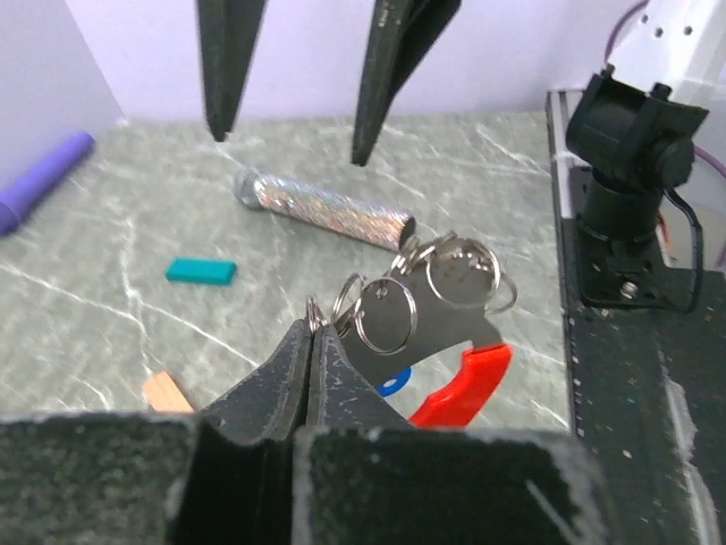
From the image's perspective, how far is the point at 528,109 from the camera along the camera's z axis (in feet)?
2.340

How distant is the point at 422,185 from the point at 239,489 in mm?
559

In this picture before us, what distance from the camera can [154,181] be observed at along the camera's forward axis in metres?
0.677

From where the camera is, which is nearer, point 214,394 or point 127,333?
point 214,394

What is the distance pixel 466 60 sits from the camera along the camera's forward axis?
2.237ft

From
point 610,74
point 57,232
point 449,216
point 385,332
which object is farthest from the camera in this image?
point 57,232

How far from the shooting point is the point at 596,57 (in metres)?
0.652

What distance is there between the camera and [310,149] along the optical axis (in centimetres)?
68.0

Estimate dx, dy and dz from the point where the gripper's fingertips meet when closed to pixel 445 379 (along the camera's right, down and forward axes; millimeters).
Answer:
(80, 68, 250)

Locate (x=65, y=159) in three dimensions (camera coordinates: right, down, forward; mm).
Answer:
(-454, -172, 718)

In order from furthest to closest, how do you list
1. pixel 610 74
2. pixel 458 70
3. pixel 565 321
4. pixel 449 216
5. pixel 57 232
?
pixel 458 70 > pixel 57 232 > pixel 449 216 > pixel 565 321 > pixel 610 74

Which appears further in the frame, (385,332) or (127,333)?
(127,333)

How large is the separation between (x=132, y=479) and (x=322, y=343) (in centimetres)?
9.4

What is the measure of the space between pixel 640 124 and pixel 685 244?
0.519 feet

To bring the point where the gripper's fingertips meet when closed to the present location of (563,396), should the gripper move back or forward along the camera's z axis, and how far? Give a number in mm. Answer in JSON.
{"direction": "forward", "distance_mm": 228}

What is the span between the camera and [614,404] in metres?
0.365

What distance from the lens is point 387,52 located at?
0.137m

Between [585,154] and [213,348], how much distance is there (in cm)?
36.7

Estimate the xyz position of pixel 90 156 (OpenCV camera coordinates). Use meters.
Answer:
(-0.438, -0.187, 0.760)

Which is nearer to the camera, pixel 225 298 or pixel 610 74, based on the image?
pixel 610 74

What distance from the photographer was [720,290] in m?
0.420

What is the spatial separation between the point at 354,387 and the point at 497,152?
0.571 meters

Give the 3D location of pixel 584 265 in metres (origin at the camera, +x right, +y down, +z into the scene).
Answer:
(0.199, -0.007, 0.451)

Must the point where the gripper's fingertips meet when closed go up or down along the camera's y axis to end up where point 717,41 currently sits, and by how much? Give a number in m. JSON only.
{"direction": "up", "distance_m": 0.174}

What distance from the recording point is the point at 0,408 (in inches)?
17.04

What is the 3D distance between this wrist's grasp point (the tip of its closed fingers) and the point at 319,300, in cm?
32.9

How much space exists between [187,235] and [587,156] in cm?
43.1
